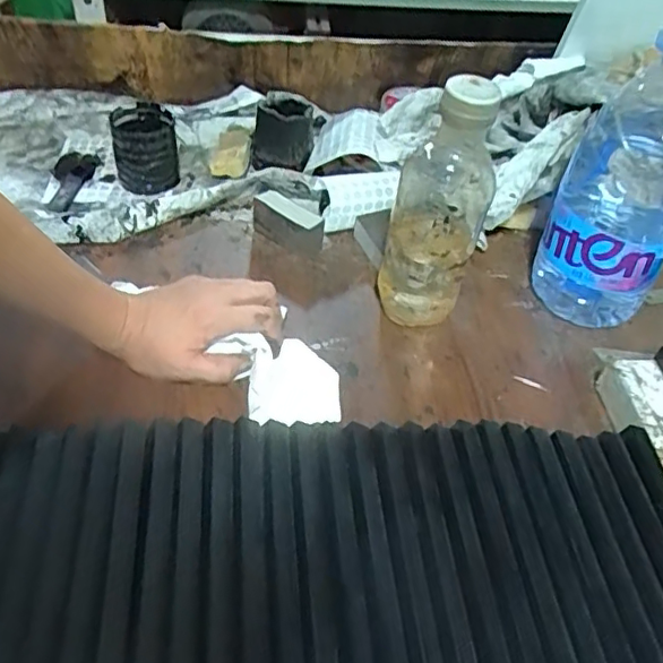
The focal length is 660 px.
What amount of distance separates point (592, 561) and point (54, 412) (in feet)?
1.279

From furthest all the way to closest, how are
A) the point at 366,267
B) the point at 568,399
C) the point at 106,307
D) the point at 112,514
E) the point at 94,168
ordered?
the point at 94,168 > the point at 366,267 > the point at 568,399 > the point at 106,307 > the point at 112,514

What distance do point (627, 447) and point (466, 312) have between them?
190 mm

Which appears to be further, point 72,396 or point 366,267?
point 366,267

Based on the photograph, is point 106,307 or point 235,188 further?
point 235,188

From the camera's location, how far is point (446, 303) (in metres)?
0.560

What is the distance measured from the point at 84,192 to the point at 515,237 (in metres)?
0.444

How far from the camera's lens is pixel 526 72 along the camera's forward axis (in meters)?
0.724

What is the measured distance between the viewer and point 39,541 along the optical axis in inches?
15.47

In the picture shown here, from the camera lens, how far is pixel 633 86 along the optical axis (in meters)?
0.489

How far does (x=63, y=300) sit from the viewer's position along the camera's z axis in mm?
462

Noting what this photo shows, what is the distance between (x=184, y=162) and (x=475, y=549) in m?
0.532

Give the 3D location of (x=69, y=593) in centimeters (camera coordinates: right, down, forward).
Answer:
(-14.9, 14.9, 37.7)

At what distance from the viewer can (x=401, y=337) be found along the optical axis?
22.74 inches

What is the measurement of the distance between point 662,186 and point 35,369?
0.497 m

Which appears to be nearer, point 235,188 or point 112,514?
point 112,514

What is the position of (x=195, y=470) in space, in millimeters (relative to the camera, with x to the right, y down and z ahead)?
(-88, 89, 428)

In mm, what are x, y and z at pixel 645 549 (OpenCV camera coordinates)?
(194, 134, 409)

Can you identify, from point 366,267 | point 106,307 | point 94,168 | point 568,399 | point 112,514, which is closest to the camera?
point 112,514

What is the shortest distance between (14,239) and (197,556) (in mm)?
238

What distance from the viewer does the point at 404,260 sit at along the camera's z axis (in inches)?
21.54

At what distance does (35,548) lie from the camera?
15.38 inches

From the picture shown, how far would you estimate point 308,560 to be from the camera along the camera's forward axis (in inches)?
15.63
